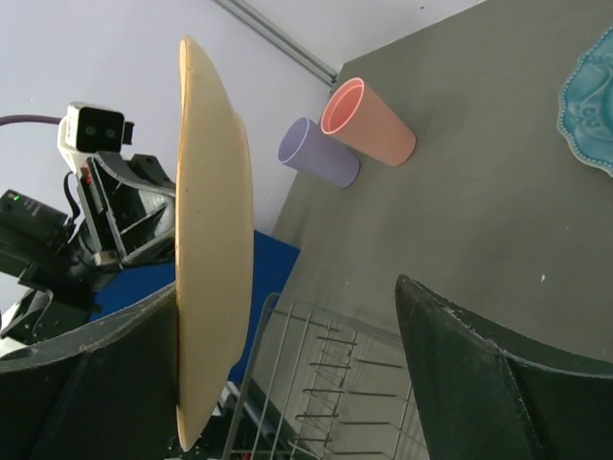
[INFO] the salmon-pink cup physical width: 7.5 cm
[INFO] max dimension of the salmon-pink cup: 14.4 cm
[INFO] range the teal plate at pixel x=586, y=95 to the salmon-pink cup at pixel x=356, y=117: 24.7 cm
